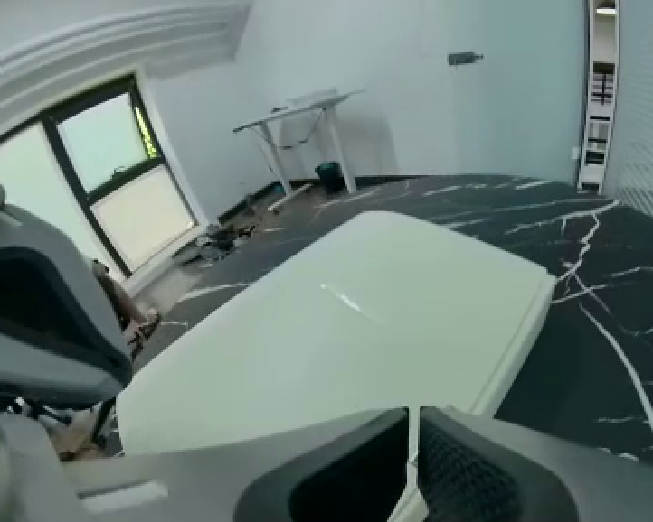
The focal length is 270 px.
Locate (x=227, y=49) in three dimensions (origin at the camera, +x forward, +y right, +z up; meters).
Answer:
(2.636, -1.189, 2.203)

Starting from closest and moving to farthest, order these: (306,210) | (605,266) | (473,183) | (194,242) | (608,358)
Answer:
(608,358)
(605,266)
(473,183)
(306,210)
(194,242)

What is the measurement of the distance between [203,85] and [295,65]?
993 mm

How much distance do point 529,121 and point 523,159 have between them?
10.82 inches

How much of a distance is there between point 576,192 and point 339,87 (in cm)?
232.8

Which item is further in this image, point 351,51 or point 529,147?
point 351,51

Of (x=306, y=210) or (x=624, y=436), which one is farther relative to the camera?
(x=306, y=210)

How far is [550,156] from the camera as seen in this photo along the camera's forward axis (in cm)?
139.5

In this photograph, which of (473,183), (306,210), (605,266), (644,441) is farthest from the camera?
(306,210)

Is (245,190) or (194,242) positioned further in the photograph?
(245,190)

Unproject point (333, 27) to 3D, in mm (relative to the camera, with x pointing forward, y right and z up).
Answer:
(1891, -66, 1851)

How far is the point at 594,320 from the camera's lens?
0.560ft

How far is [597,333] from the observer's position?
16.1 cm

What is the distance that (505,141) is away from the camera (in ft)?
5.037

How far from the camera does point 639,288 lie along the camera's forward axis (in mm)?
167

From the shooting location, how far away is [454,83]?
151.6cm

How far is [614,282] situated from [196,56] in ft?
11.441

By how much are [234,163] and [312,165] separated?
0.862m

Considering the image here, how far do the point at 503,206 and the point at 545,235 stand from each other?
0.105 meters

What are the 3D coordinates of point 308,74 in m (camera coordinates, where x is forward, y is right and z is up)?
(2.309, -0.247, 1.661)

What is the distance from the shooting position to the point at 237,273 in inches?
18.57

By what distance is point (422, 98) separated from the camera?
1.799m

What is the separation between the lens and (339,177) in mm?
2800
